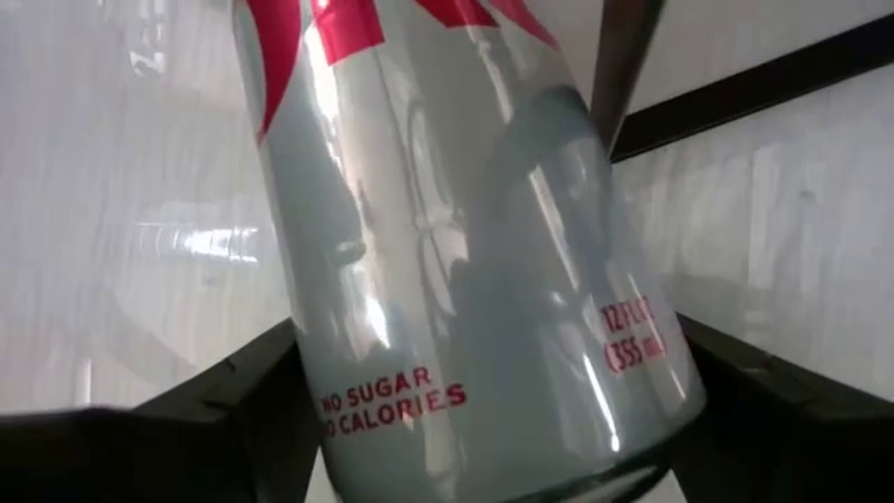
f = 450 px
Determine how far the end effector tips are from the Diet Coke can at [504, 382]. Use a full sentence.
Right now, the Diet Coke can is 2.0 inches from the gripper tips.
